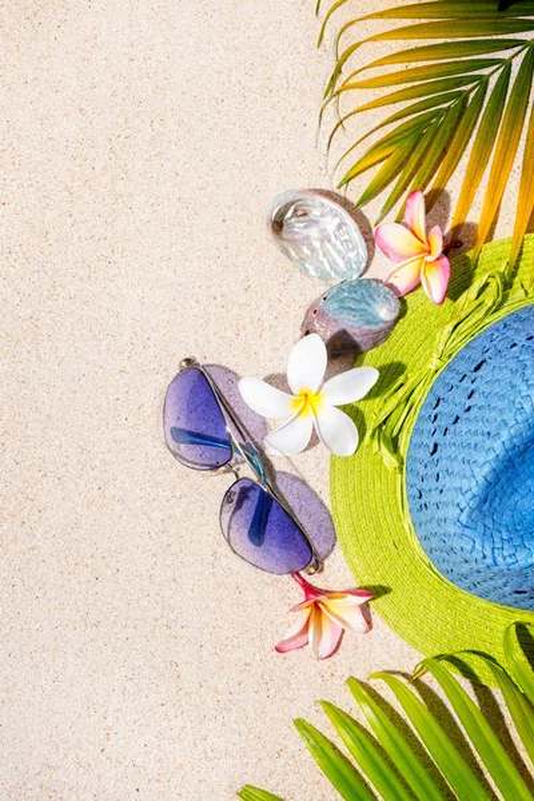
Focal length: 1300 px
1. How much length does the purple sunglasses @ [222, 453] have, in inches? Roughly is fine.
I'd guess 5 inches.
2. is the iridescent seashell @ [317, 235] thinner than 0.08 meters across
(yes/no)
yes
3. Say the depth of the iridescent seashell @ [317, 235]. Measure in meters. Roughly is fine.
The depth is 0.73 meters.
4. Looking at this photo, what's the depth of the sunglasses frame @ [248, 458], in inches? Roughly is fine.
It's roughly 29 inches from the lens.
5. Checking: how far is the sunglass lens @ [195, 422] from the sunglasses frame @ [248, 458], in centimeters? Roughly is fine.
Straight line: 4 centimeters.
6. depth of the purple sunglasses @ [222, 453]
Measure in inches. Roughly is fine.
About 29 inches.
